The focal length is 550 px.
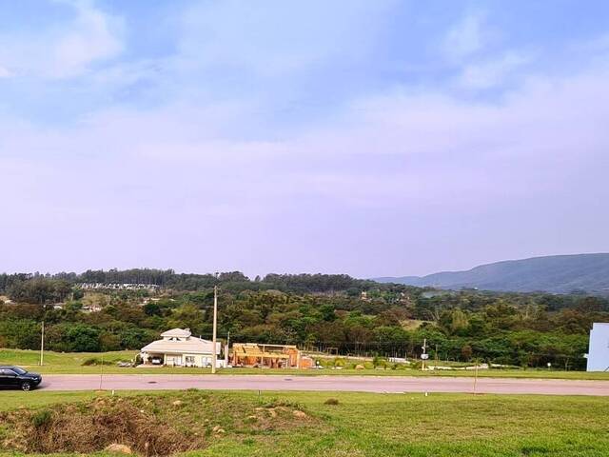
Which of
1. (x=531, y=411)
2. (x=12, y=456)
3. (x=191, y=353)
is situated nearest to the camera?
(x=12, y=456)

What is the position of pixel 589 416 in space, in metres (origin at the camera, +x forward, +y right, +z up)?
(13.18, 6.82, -4.50)

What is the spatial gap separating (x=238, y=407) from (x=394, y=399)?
6176 mm

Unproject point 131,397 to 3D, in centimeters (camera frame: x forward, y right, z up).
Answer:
(1603, -503, -491)

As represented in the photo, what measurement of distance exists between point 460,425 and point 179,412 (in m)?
6.79

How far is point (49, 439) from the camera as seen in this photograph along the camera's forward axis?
1199 centimetres

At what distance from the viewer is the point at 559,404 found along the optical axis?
15625 mm

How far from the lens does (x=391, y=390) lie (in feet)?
70.5

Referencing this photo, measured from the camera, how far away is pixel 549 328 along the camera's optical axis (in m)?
59.7

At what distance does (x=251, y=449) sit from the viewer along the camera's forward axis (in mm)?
9234

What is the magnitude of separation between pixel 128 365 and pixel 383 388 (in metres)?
20.1

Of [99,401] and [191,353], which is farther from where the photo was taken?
[191,353]

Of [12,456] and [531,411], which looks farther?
[531,411]

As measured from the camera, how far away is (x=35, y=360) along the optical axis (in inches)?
1658

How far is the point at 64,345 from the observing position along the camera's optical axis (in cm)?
5450

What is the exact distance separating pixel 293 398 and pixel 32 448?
8189 mm

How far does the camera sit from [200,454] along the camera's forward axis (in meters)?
8.65

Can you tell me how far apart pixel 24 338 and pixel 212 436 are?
52307 millimetres

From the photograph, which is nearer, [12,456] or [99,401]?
[12,456]

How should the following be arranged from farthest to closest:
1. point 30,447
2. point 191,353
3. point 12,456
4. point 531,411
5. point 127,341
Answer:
point 127,341 → point 191,353 → point 531,411 → point 30,447 → point 12,456

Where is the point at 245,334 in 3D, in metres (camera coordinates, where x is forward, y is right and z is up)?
(58.41, -6.30, -11.25)

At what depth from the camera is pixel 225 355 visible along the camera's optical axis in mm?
40062

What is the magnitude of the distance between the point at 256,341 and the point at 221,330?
491cm
